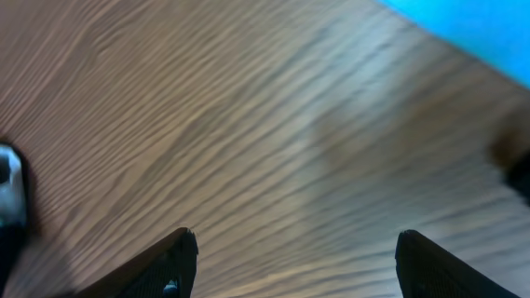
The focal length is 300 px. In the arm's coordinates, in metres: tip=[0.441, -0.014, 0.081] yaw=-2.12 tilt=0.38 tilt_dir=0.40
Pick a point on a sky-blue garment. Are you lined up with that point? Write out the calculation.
Sky-blue garment: at (514, 14)
Going straight down, the gripper lands at: (342, 164)
Offset right in the image: about 0.076 m
Offset up in the image: about 0.079 m
Image right, in the arm's axes = (cos(yaw), sin(yaw)) = (cos(-2.12), sin(-2.12)) = (-0.522, -0.853)
Image up, in the arm's axes = (-sin(yaw), cos(yaw)) = (0.853, -0.522)
Move = offset right * image right + offset up * image up = 0.076 * (-0.522, -0.853) + 0.079 * (0.853, -0.522) = (0.028, -0.106) m
New position = tip + move = (0.441, -0.014) + (0.028, -0.106) = (0.469, -0.120) m
Distance to move = sqrt(0.028^2 + (-0.106)^2) = 0.110 m
Lined up (within 0.02 m)? 0.110 >= 0.02, so no
